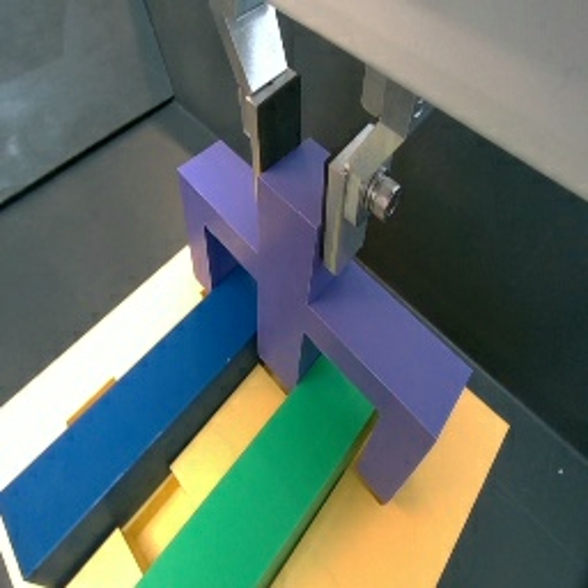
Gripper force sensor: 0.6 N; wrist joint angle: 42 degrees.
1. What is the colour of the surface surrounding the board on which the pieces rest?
Dark grey or black.
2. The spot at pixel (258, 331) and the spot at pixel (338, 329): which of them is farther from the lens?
the spot at pixel (258, 331)
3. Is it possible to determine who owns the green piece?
No, the photo cannot show that.
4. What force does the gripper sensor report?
The gripper force sensor reports 0.6 N.
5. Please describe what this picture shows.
A metal gripper is positioned at a purple, pronged piece that straddles a blue bar and a green bar on a yellowish board, with dark surfaces around it.
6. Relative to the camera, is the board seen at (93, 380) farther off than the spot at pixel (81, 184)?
no
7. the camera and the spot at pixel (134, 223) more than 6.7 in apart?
yes
